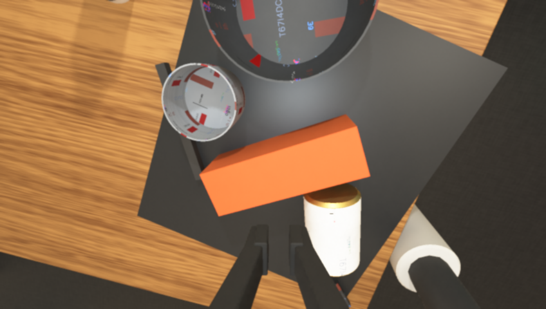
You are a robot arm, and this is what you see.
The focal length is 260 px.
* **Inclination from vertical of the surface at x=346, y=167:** 90 degrees
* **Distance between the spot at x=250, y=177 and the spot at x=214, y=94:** 12.6 cm
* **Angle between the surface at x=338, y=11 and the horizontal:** 0 degrees
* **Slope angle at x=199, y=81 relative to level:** 0 degrees
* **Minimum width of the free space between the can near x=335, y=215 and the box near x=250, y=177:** 1.7 cm
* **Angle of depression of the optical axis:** 70 degrees
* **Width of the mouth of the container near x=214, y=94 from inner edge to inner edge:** 8.6 cm
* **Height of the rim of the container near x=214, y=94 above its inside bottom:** 5.5 cm
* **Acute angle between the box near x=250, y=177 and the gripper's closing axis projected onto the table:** 19 degrees
